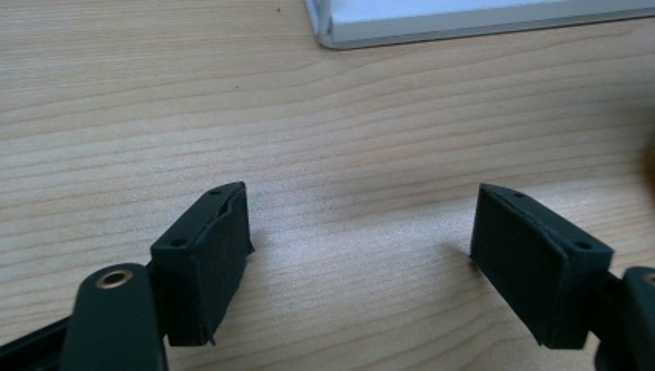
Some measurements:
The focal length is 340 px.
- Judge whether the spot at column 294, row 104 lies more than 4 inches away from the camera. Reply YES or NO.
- YES
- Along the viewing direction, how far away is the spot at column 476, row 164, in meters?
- I'd estimate 0.124 meters.
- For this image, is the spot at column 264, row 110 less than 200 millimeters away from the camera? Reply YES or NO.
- YES
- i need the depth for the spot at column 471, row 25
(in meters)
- Close to 0.153 meters.
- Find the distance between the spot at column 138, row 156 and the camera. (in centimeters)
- Around 12.2 centimeters.
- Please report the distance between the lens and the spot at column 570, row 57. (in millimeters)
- Somewhere near 154 millimeters.
